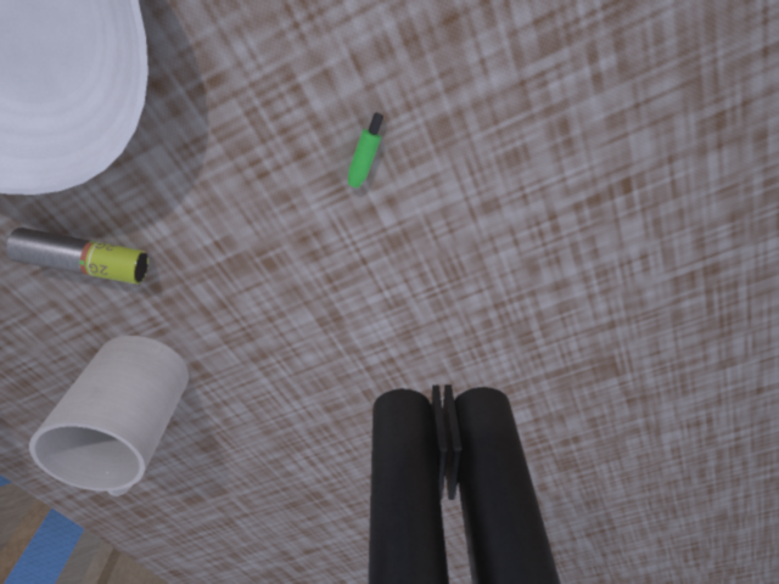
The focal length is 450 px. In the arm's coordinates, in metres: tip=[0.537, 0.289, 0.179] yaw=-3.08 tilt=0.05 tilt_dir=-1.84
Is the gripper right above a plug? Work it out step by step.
Plug: pixel (365, 152)
Going straight down, the gripper lands at: (400, 154)
Gap right in the image ≈ -0.020 m
Gap up in the image ≈ 0.004 m
Image right, in the arm's axes = (cos(yaw), sin(yaw)) = (cos(-3.08), sin(-3.08)) = (-0.998, -0.062)
Image up, in the arm's axes = (-sin(yaw), cos(yaw)) = (0.062, -0.998)
Move = gap right × image right + gap up × image up = -0.020 × (-0.998, -0.062) + 0.004 × (0.062, -0.998) = (0.020, -0.003) m
Goal = tip + move = (0.537, 0.289) + (0.020, -0.003) = (0.557, 0.286) m
Length of the move = √(0.020² + (-0.003)²) = 0.02022 m
Lined up (within 0.02 m)? 0.02022 ≥ 0.02, so no
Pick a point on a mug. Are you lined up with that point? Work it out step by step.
Mug: pixel (117, 406)
Going straight down, the gripper lands at: (400, 154)
Gap right in the image ≈ -0.175 m
Gap up in the image ≈ -0.129 m
Image right, in the arm's axes = (cos(yaw), sin(yaw)) = (cos(-3.08), sin(-3.08)) = (-0.998, -0.062)
Image up, in the arm's axes = (-sin(yaw), cos(yaw)) = (0.062, -0.998)
Move = gap right × image right + gap up × image up = -0.175 × (-0.998, -0.062) + (-0.129) × (0.062, -0.998) = (0.167, 0.140) m
Goal = tip + move = (0.537, 0.289) + (0.167, 0.140) = (0.704, 0.429) m
Length of the move = √(0.167² + 0.140²) = 0.218 m
Lined up (within 0.02 m)? 0.218 ≥ 0.02, so no
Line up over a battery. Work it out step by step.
Battery: pixel (77, 256)
Going straight down, the gripper lands at: (400, 154)
Gap right in the image ≈ -0.191 m
Gap up in the image ≈ -0.048 m
Image right, in the arm's axes = (cos(yaw), sin(yaw)) = (cos(-3.08), sin(-3.08)) = (-0.998, -0.062)
Image up, in the arm's axes = (-sin(yaw), cos(yaw)) = (0.062, -0.998)
Move = gap right × image right + gap up × image up = -0.191 × (-0.998, -0.062) + (-0.048) × (0.062, -0.998) = (0.188, 0.060) m
Goal = tip + move = (0.537, 0.289) + (0.188, 0.060) = (0.725, 0.349) m
Length of the move = √(0.188² + 0.060²) = 0.197 m
Lined up before the move (within 0.02 m)? 0.197 ≥ 0.02, so no
